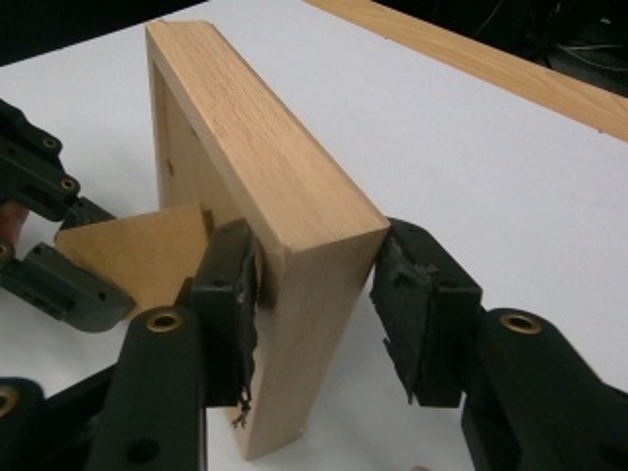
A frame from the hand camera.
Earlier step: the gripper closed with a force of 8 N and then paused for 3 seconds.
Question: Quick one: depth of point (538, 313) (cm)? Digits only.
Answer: 21.6

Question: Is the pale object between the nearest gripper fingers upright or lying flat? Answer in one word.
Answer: Upright

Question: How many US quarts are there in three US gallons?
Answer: There are 12 US quarts in three US gallons.

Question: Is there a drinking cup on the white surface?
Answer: No, there isn't one.

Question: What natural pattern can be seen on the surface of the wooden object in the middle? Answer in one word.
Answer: Grain

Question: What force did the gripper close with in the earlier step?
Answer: The gripper closed with a force of 8 N.

